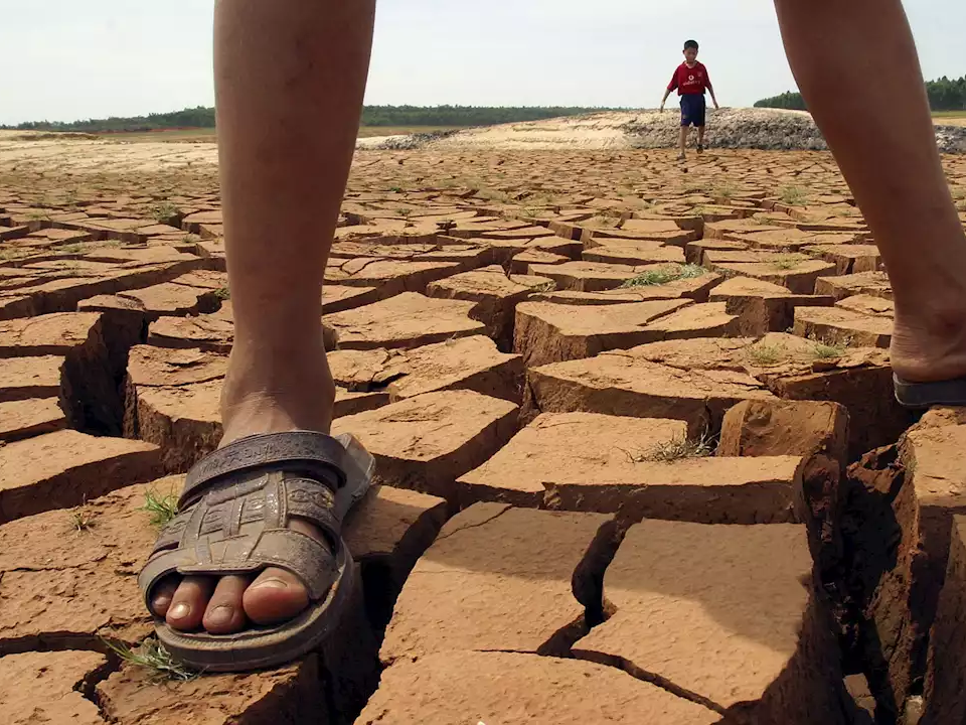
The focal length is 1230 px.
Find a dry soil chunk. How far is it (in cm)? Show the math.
Pixel: (719, 617)
Edge pixels: (611, 565), (837, 674)
Span in pixels = √((837 − 611)² + (674 − 565)²) = 251 px
Real span ≈ 13.9 cm
Distance from the camera = focal length × real span ÷ span in pixels = 1230 × 13.9 ÷ 251 = 68.1 cm
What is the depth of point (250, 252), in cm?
75.4
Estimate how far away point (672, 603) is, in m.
0.697
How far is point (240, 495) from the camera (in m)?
0.717
